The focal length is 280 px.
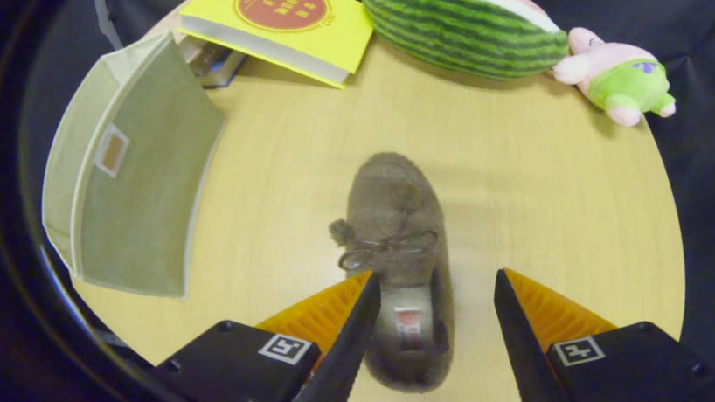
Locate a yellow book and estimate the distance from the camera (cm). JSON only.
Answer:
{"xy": [278, 24], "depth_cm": 28.4}

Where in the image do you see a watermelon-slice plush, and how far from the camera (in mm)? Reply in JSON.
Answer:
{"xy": [461, 24], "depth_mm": 236}

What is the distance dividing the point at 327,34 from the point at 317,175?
0.216 meters

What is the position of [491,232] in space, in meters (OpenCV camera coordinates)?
(0.131, 0.040, 0.258)

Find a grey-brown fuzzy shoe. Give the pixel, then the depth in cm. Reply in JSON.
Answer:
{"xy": [396, 228], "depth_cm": 19.7}

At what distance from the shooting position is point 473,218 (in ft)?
0.873

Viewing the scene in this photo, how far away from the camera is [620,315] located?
0.628 feet

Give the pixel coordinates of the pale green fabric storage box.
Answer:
(134, 168)

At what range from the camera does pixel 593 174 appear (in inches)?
10.42

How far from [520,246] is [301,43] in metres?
0.371

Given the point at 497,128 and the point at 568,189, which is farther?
the point at 497,128

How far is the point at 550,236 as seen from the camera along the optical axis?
0.246 metres

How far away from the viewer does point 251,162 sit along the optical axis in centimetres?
31.9

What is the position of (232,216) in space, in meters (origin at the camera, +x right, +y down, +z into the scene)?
(-0.144, 0.024, 0.295)

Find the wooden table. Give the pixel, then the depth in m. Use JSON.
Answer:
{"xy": [553, 212], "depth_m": 0.255}

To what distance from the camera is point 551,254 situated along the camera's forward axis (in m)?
0.238

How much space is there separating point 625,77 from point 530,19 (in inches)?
6.61

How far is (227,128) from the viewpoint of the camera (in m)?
0.345

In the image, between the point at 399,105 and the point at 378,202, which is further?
the point at 399,105

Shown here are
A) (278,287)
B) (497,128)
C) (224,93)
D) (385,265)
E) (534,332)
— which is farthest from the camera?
(224,93)

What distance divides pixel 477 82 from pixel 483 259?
27.8 centimetres

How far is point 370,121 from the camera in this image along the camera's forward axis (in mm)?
324

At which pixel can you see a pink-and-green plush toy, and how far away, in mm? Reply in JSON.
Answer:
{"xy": [619, 75], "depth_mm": 210}
